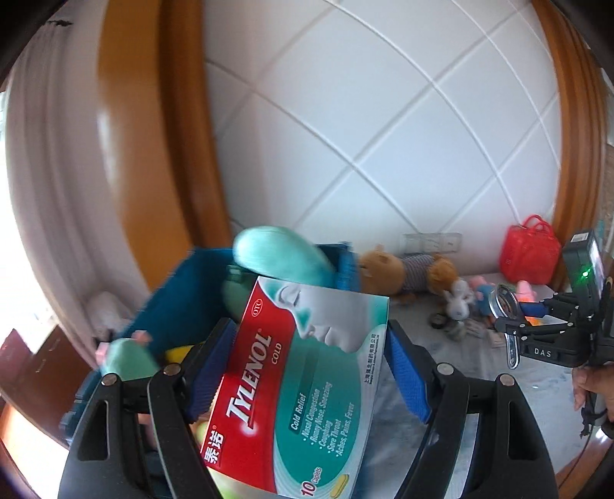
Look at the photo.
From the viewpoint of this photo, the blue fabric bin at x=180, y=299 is 48.7 centimetres away.
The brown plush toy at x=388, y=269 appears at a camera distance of 70.1 centimetres.
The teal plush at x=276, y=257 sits 45.5 centimetres from the camera.
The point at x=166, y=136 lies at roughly 53.6 centimetres from the camera.
